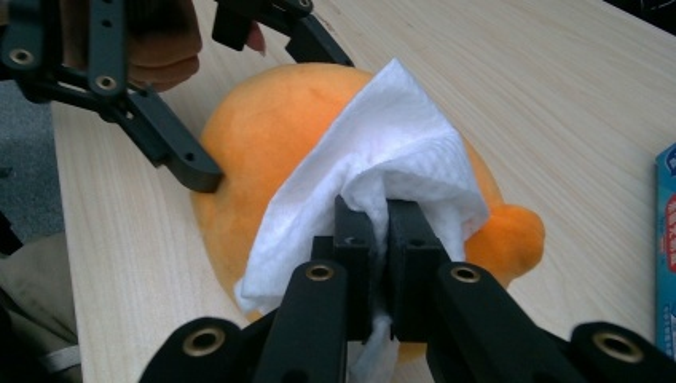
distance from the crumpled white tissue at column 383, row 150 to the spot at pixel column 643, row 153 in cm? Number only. 28.6
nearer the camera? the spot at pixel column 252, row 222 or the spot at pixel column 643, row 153 spot at pixel column 252, row 222
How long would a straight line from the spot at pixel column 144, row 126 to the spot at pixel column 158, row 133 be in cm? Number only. 0.8
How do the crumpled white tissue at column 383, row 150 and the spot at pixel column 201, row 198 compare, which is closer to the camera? crumpled white tissue at column 383, row 150
